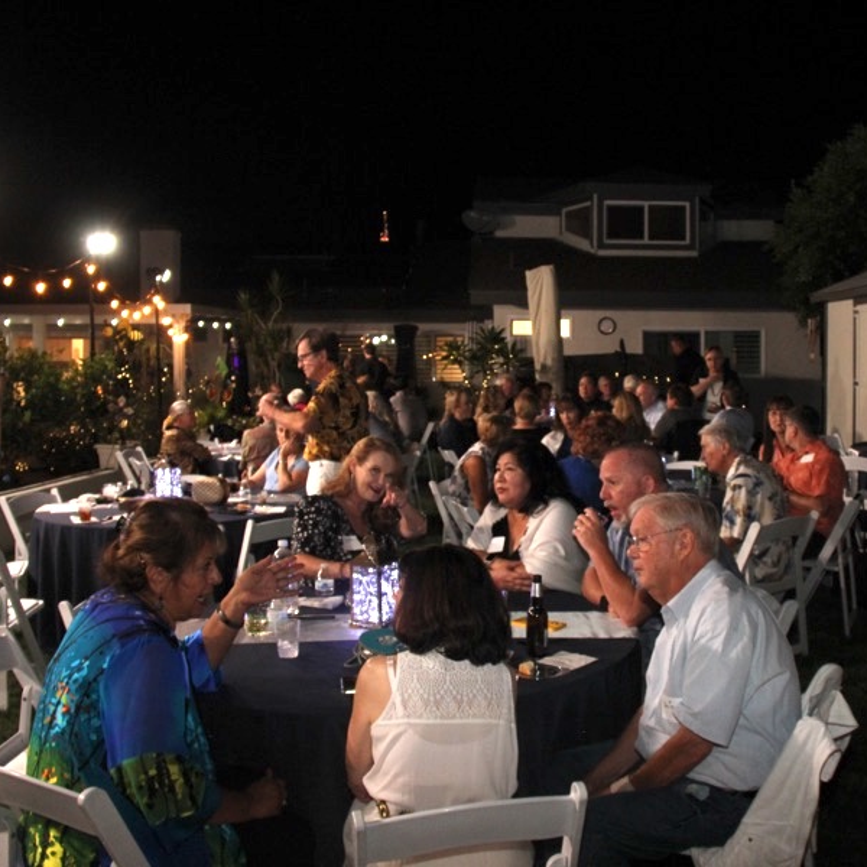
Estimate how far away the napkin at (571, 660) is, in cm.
366.6
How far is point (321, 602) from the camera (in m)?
4.39
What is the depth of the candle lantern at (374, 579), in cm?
405.1
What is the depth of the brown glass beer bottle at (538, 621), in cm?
378.7
